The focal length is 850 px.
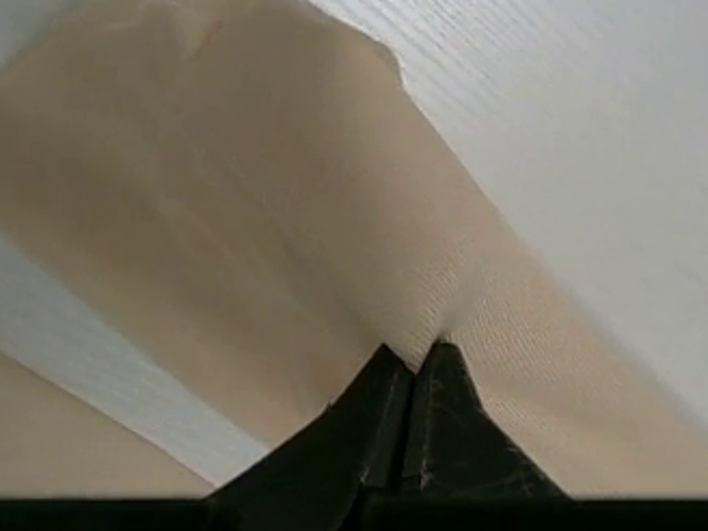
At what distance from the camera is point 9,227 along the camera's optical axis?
26.1 centimetres

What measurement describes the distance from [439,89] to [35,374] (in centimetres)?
15.8

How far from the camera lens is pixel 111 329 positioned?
280mm

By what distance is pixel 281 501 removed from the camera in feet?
0.265

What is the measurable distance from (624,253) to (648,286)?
0.067ft

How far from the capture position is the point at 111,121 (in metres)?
0.248

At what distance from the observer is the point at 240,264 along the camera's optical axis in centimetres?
25.8

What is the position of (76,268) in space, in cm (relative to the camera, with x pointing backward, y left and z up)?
(-26.9, 8.4, -0.1)

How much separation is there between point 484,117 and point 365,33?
0.051m

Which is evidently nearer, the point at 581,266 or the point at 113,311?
the point at 113,311

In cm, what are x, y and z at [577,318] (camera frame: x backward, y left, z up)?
(-32.9, -8.9, -2.1)

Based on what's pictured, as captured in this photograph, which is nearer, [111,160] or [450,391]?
[450,391]

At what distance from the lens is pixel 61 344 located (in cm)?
27.9

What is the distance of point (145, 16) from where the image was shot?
23.9cm

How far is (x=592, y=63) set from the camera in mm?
291

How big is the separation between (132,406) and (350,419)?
203mm

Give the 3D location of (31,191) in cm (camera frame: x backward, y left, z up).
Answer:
(-25.6, 9.3, 2.2)

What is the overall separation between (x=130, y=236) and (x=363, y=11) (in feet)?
0.323

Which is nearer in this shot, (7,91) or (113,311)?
(7,91)

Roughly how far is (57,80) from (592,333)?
0.214m

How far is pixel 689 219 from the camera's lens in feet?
1.076

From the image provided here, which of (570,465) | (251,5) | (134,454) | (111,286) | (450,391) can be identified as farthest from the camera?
(570,465)

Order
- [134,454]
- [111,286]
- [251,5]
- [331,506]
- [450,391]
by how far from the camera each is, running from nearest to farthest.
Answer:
[331,506] < [450,391] < [251,5] < [111,286] < [134,454]
